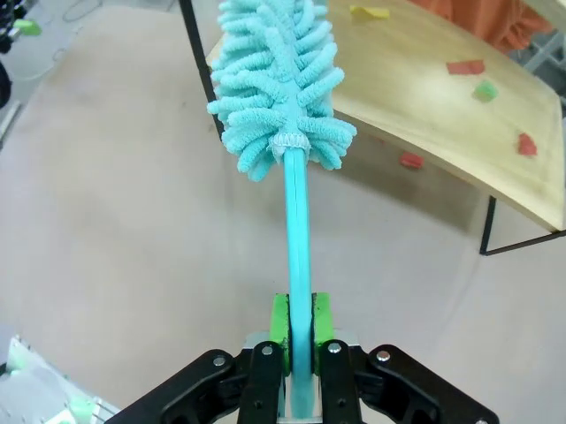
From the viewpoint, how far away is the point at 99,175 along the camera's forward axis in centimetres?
40.1

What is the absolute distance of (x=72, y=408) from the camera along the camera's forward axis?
17.34 inches

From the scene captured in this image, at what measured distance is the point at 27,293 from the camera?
361mm

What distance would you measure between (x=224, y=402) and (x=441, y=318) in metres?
0.374

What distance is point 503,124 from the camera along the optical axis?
26.0 centimetres

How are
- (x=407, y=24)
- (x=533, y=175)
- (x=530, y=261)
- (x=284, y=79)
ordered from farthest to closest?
(x=530, y=261) → (x=407, y=24) → (x=533, y=175) → (x=284, y=79)

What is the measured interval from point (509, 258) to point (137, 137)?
1.912ft

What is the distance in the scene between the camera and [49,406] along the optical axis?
0.395m

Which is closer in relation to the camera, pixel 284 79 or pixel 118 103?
pixel 284 79

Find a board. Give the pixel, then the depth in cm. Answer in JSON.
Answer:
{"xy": [442, 116], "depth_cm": 25.7}

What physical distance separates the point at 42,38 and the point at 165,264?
7.125 feet

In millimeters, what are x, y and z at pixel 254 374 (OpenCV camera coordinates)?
(-8, 48, 90)

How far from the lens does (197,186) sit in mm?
402

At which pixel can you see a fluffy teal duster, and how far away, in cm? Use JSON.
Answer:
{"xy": [279, 79], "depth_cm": 12.9}

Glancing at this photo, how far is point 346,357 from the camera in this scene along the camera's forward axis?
96mm

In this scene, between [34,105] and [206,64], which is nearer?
[206,64]

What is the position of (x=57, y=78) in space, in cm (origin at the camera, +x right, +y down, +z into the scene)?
(-40.6, -25.8, 43.6)

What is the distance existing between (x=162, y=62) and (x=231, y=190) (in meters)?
0.252

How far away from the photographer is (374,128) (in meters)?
0.253
